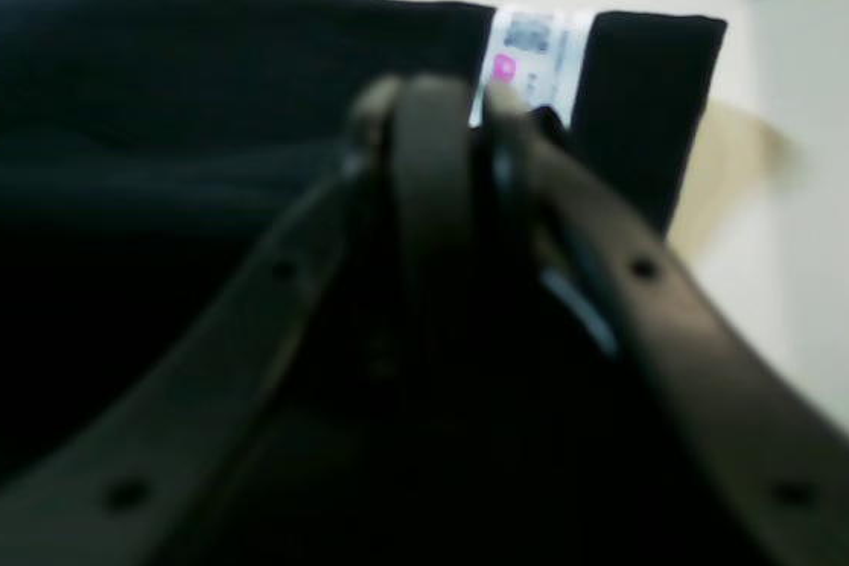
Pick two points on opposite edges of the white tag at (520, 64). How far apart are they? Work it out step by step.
Actual size ≈ 3.1 cm
Edges: (485, 57), (580, 78)
Size in the image = √((580 - 485)² + (78 - 57)²) = 97 px
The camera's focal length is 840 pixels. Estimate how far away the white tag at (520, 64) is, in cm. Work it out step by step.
Depth = focal length × actual size / size in the image = 840 × 3.1 / 97 = 26.8 cm
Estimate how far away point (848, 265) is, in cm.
27.1
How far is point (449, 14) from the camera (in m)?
0.277
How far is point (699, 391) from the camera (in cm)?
6.7
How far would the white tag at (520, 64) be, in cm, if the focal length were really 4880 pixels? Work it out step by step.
Depth = focal length × actual size / size in the image = 4880 × 3.1 / 97 = 156.0 cm
